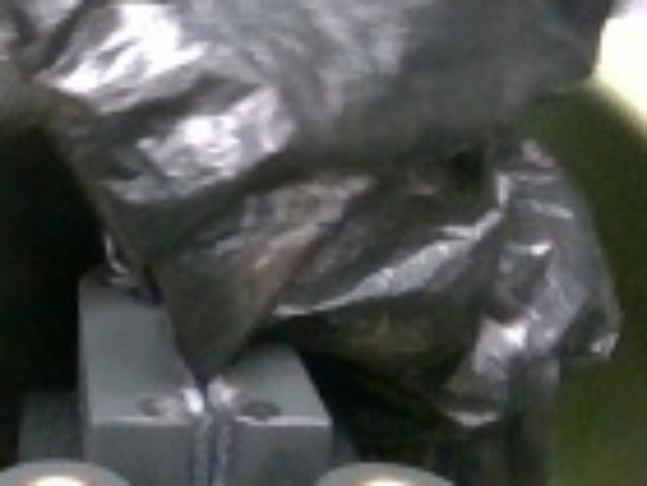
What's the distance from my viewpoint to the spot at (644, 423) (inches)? Roughly 7.2 inches.
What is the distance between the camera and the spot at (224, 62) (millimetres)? About 88 millimetres from the camera.
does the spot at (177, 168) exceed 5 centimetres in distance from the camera Yes.
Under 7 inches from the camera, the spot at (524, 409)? Yes.
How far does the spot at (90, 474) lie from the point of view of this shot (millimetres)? The depth is 71 millimetres.
